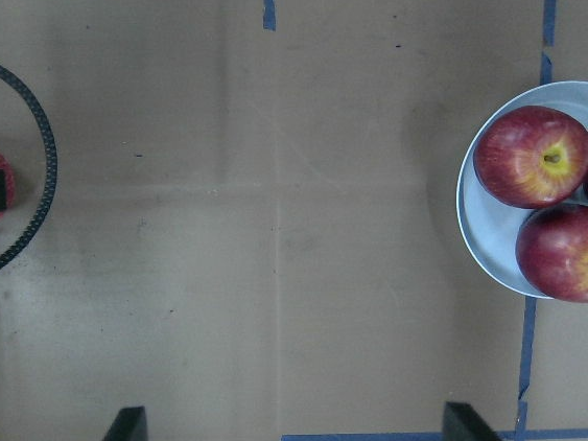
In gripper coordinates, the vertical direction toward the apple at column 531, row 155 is up.
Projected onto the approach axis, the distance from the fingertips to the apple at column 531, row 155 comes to 20.6 centimetres.
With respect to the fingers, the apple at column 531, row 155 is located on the right.
